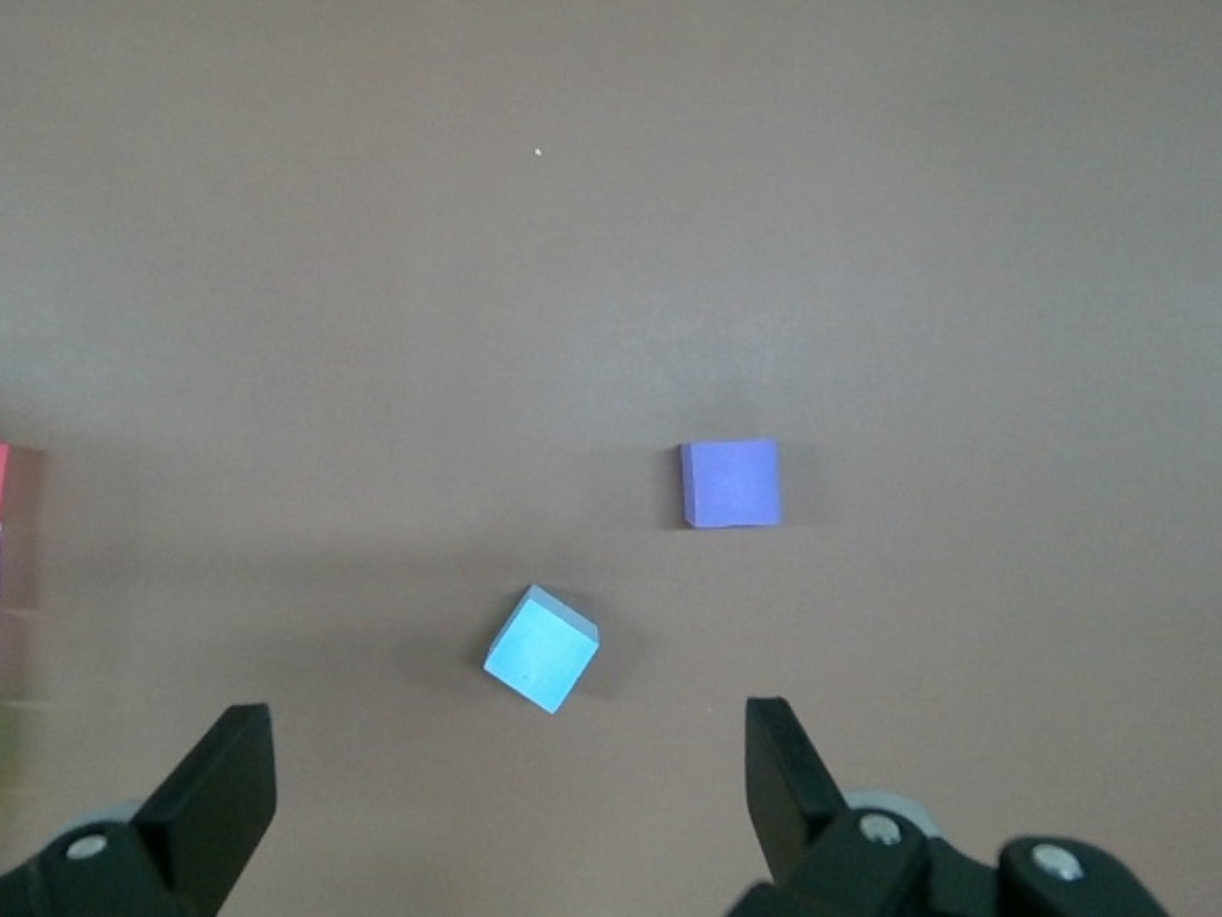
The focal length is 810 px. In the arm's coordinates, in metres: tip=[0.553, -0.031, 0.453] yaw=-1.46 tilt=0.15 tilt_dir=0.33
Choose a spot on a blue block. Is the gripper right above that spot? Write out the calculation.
Blue block: pixel (546, 642)
Going straight down, the gripper lands at: (564, 517)
Error right in the image: about -0.012 m
Error up in the image: about -0.082 m
Image right, in the arm's axes = (cos(yaw), sin(yaw)) = (cos(-1.46), sin(-1.46)) = (0.111, -0.994)
Image up, in the arm's axes = (-sin(yaw), cos(yaw)) = (0.994, 0.111)
Move = error right * image right + error up * image up = -0.012 * (0.111, -0.994) + (-0.082) * (0.994, 0.111) = (-0.083, 0.003) m
Goal = tip + move = (0.553, -0.031) + (-0.083, 0.003) = (0.470, -0.028) m
Length of the move = sqrt((-0.083)^2 + 0.003^2) = 0.083 m
Lined up (within 0.02 m)? 0.083 >= 0.02, so no
